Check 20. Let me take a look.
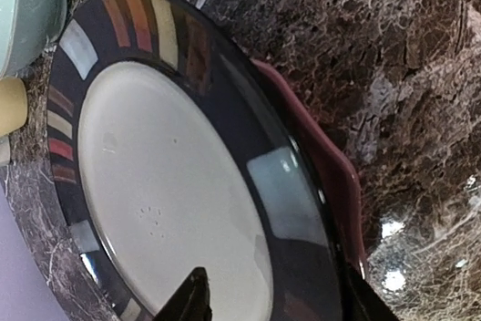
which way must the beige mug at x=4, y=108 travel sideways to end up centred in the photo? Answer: Right.
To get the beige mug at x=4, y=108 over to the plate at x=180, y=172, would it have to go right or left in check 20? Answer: Right.
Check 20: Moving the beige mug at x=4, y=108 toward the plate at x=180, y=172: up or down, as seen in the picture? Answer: Down.
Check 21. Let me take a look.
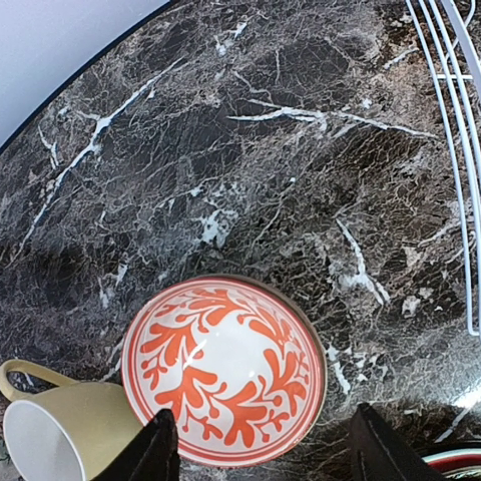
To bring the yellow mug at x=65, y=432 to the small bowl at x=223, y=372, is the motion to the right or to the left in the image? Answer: Right.
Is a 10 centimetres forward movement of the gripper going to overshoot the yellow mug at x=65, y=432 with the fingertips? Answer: Yep.
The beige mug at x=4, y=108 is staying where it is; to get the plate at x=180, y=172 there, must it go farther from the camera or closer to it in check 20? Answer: Farther.
